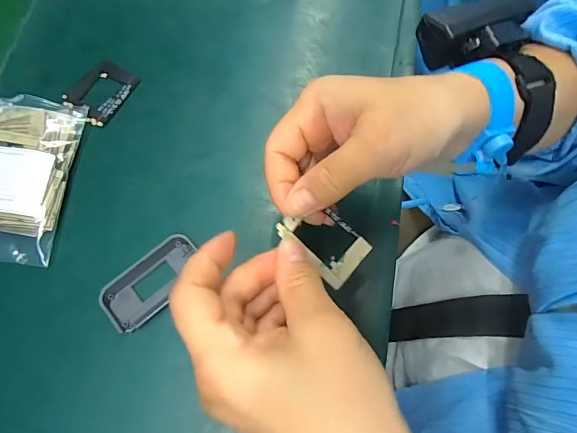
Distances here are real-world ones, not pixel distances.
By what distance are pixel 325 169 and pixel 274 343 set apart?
0.093m

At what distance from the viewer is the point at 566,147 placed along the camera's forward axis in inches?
10.70

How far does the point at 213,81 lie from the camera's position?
0.355m

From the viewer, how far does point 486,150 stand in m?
0.241

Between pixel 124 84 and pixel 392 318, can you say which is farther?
pixel 392 318

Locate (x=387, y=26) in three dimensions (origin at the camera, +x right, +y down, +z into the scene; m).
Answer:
(0.091, -0.176, 0.375)

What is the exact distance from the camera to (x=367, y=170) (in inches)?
8.29

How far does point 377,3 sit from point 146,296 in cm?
33.4

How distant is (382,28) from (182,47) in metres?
0.185

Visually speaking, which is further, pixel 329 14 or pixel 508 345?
pixel 329 14

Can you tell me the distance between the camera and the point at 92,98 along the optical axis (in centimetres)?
35.0

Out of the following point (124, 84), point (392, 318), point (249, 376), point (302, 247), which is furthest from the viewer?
point (392, 318)

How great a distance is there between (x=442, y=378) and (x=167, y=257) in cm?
24.2

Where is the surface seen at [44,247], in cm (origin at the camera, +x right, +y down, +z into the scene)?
(-18.0, 2.3, 29.8)

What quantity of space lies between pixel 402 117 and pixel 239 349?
0.135 m

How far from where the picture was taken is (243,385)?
0.521ft

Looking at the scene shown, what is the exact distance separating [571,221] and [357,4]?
276 mm

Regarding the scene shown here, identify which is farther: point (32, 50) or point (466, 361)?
point (32, 50)

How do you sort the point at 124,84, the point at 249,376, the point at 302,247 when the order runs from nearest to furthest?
the point at 249,376
the point at 302,247
the point at 124,84

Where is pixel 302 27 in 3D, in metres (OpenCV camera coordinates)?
(0.013, -0.177, 0.378)

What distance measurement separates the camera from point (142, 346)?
29.3 centimetres

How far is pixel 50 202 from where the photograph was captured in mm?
305

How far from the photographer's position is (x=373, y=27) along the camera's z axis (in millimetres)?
375
